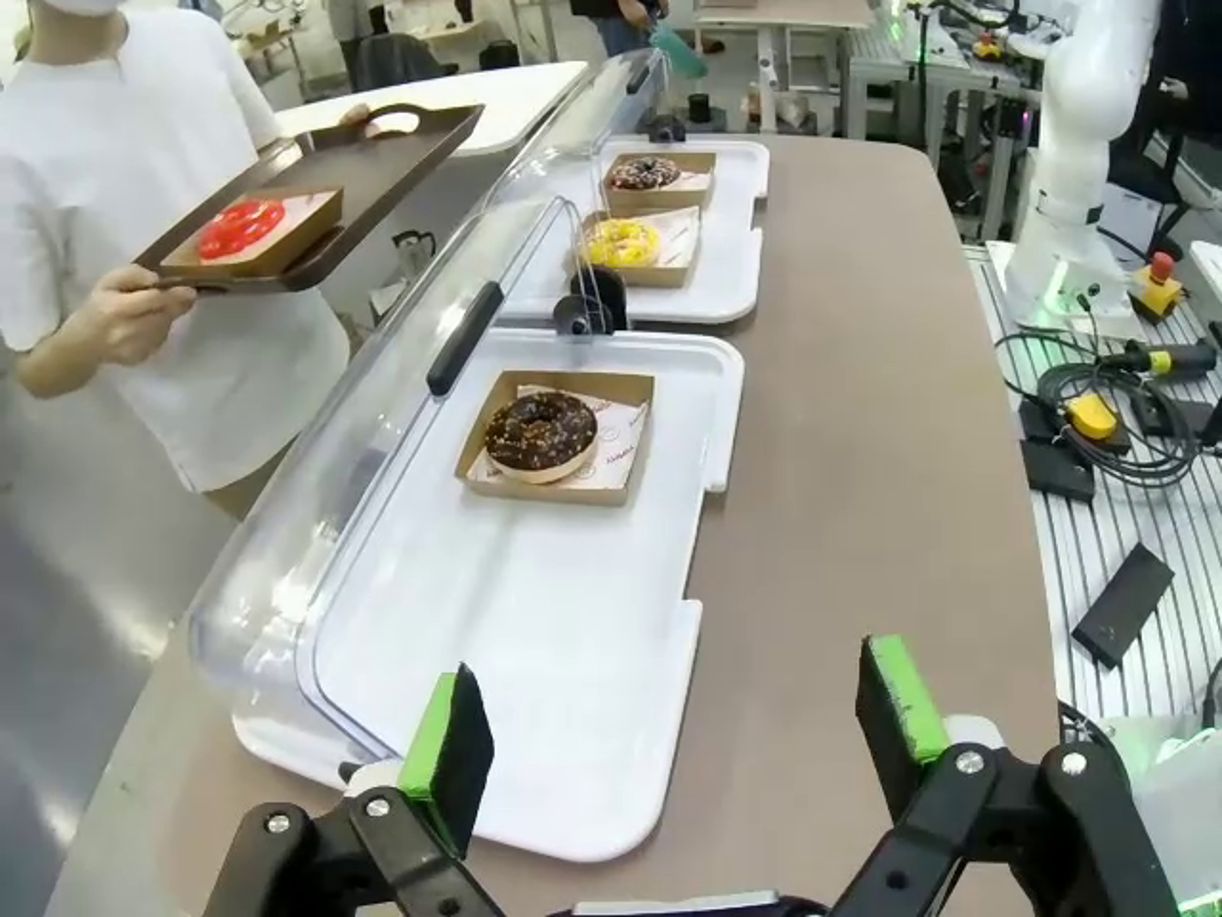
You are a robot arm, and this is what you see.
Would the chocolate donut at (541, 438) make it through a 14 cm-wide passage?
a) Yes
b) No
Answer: a) Yes
